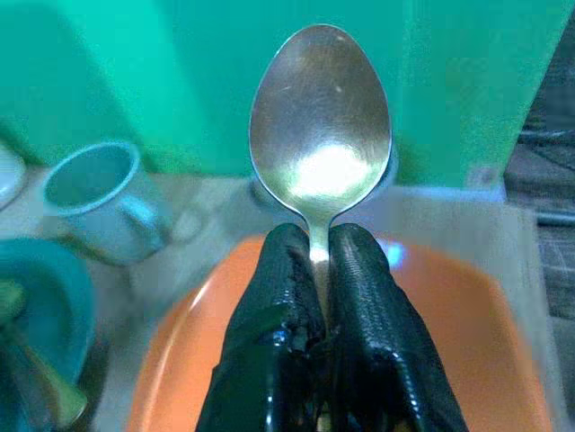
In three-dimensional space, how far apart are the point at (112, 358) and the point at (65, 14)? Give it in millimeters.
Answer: 253
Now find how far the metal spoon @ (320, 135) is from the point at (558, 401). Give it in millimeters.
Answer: 208
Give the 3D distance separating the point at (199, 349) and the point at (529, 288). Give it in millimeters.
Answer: 226
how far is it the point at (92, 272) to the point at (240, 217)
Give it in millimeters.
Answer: 133
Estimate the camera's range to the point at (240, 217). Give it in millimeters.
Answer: 333
